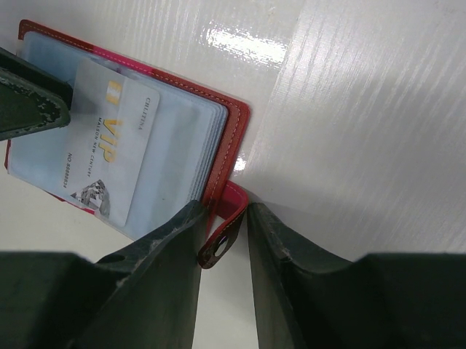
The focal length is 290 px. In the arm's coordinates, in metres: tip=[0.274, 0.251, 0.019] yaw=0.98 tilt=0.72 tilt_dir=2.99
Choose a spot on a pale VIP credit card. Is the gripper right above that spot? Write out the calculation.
Pale VIP credit card: at (113, 108)
Spot straight below the gripper: (228, 206)
Gap right in the picture ≈ -0.066 m
Gap up in the picture ≈ 0.050 m
Picture right, in the arm's axes = (cos(yaw), sin(yaw)) = (cos(0.98), sin(0.98)) = (0.557, 0.830)
Picture up, in the arm's axes = (-sin(yaw), cos(yaw)) = (-0.830, 0.557)
Move = gap right * picture right + gap up * picture up = -0.066 * (0.557, 0.830) + 0.050 * (-0.830, 0.557) = (-0.078, -0.027) m
New position = tip + move = (0.274, 0.251) + (-0.078, -0.027) = (0.196, 0.224) m
Length of the move = sqrt((-0.078)^2 + (-0.027)^2) = 0.083 m
Lined up (within 0.02 m)? 0.083 >= 0.02, so no
